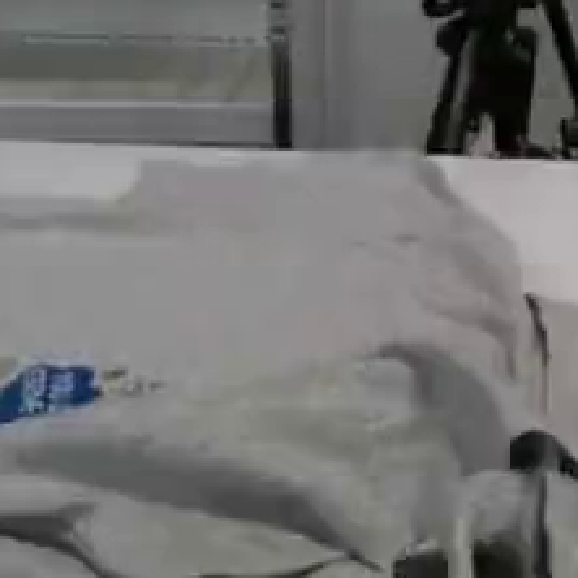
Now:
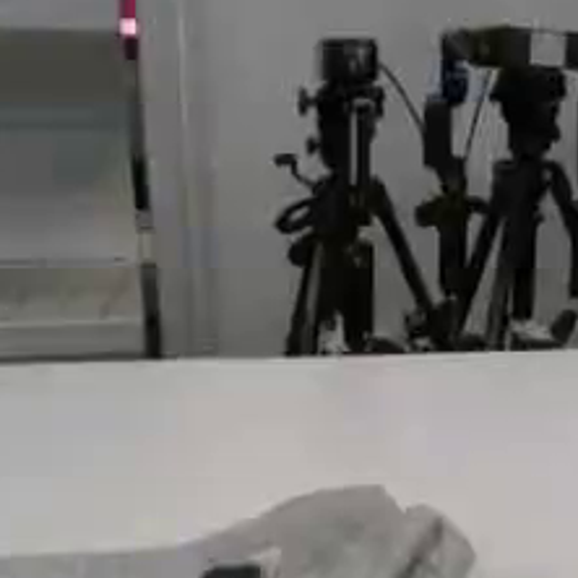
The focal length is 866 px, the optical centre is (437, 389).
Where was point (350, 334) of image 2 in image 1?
[501, 138]
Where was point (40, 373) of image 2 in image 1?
[149, 156]
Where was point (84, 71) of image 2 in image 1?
out of view
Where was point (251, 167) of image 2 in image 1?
out of view
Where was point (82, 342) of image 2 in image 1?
[204, 128]
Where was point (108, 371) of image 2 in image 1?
[224, 158]
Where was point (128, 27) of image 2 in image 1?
out of view
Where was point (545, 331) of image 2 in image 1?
out of view
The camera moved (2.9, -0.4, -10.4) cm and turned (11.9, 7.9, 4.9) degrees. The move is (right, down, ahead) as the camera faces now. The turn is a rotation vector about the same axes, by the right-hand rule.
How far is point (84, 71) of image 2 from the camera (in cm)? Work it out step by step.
Same point in image 1: out of view, so can't triangulate
Depth ≈ 128.3 cm
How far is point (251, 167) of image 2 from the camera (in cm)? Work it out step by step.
Same point in image 1: out of view, so can't triangulate
Depth ≈ 153.1 cm
